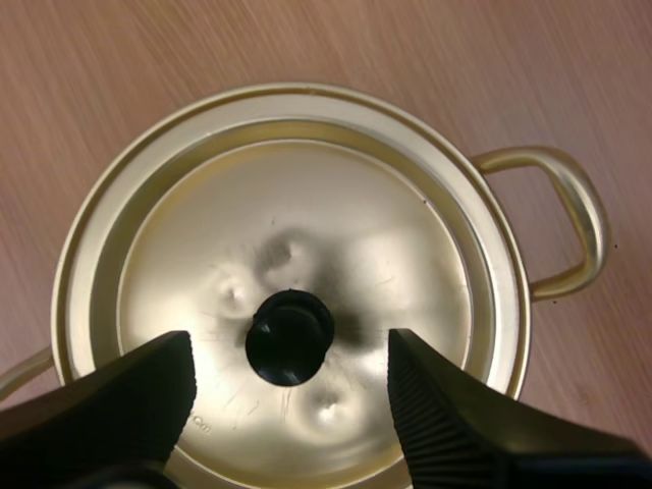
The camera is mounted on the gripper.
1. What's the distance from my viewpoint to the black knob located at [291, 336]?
11.8 cm.
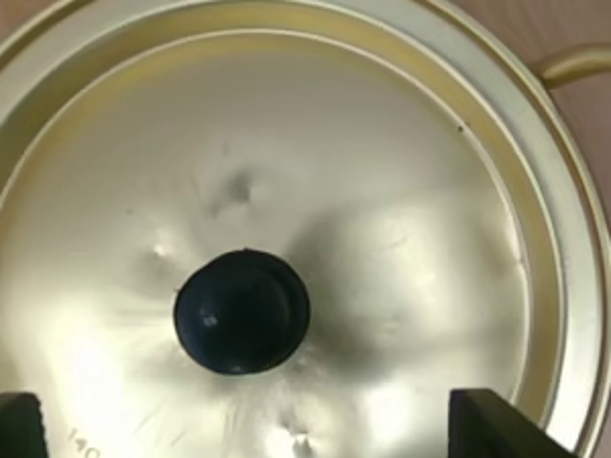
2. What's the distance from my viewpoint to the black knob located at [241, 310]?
15.9 cm.
